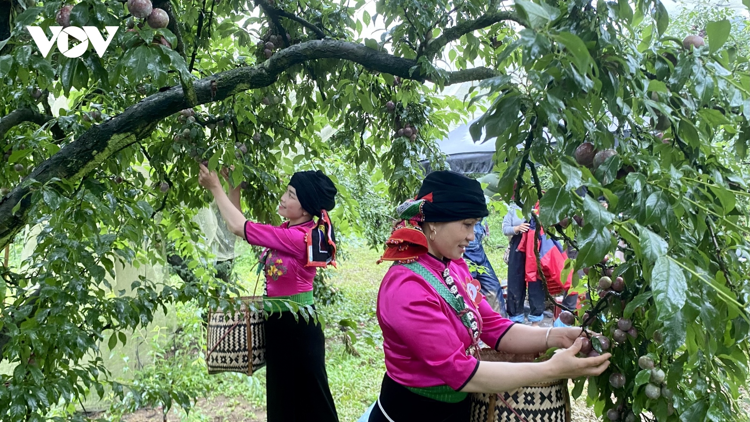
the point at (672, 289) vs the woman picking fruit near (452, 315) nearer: the point at (672, 289)
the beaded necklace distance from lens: 2.09 m
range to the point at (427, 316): 1.99 m
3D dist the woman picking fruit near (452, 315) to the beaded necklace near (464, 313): 0.04 m
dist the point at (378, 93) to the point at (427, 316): 1.32 m
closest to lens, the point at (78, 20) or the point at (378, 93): the point at (78, 20)
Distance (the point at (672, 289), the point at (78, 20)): 1.54 m
